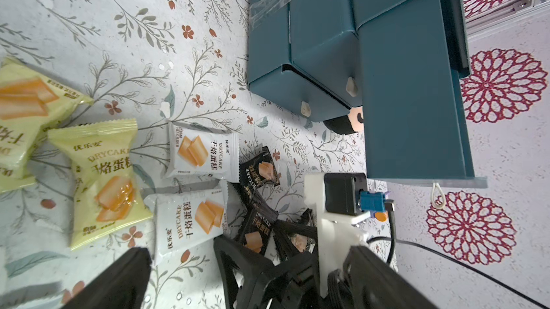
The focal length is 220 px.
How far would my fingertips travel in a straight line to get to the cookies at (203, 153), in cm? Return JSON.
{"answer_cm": 14.7}
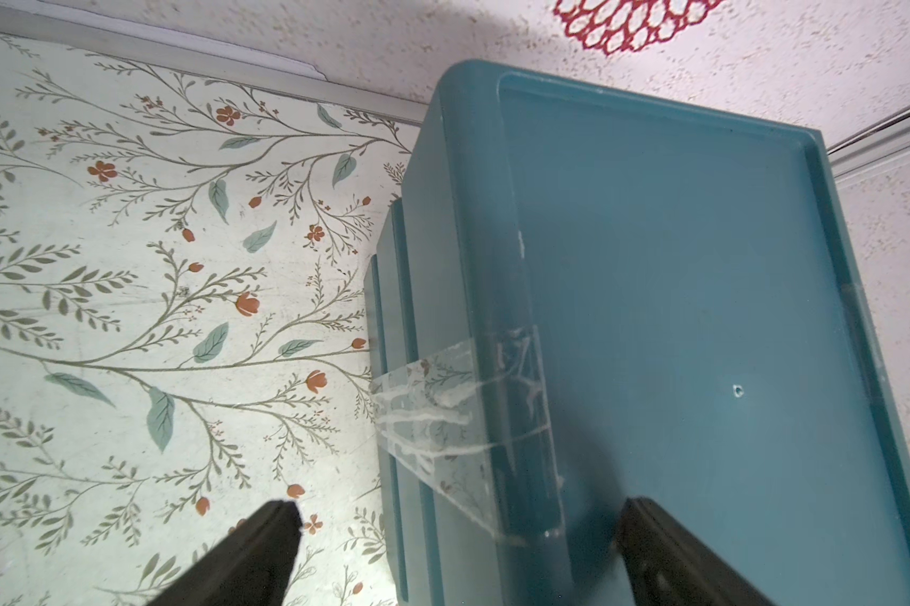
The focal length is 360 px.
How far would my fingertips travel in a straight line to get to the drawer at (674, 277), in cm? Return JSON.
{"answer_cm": 9.5}
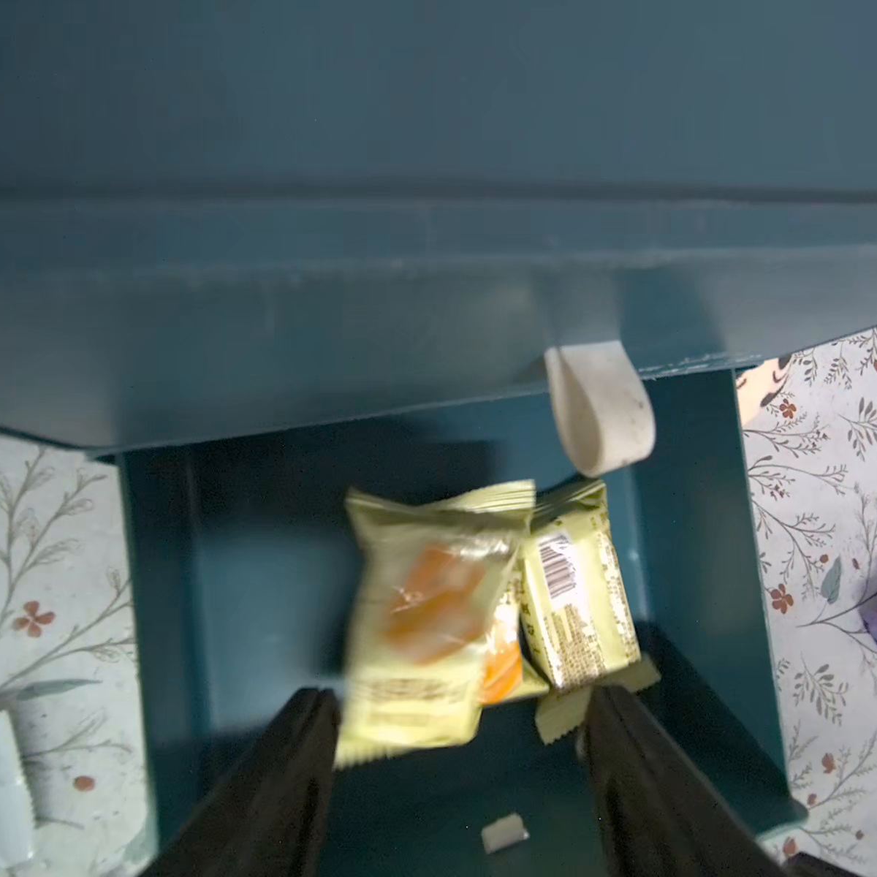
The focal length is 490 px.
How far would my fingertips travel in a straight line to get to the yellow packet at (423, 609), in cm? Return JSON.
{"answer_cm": 6.6}
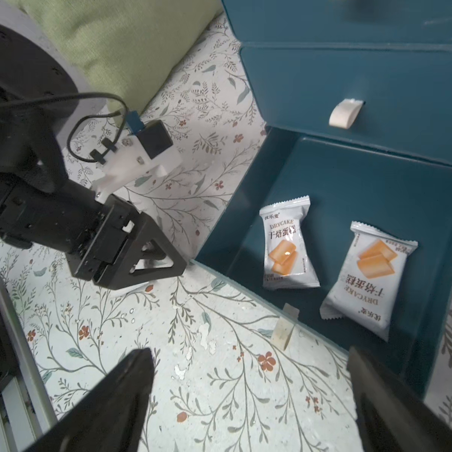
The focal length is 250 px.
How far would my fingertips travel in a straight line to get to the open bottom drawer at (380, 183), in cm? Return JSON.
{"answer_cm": 23.7}
